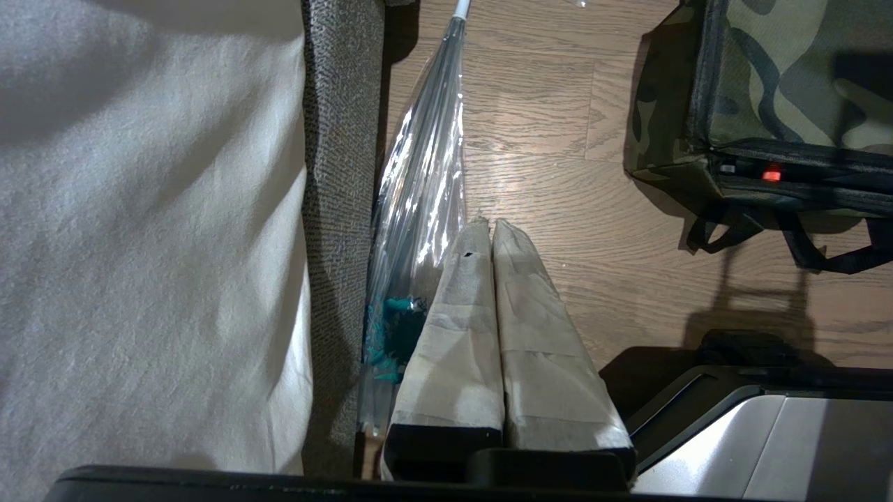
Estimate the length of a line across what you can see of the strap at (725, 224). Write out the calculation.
True size ≈ 9.6 cm
Edges: (686, 238), (756, 213)
Apparent size = √((756 − 686)² + (238 − 213)²) = 74 px
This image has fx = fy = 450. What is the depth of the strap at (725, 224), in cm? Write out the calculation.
Depth = focal length × true size / apparent size = 450 × 9.6 / 74 = 58.4 cm
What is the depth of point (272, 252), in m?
0.230
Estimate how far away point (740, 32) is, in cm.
41.4
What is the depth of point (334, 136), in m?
0.325
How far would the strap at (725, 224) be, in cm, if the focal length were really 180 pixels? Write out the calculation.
Depth = focal length × true size / apparent size = 180 × 9.6 / 74 = 23.4 cm
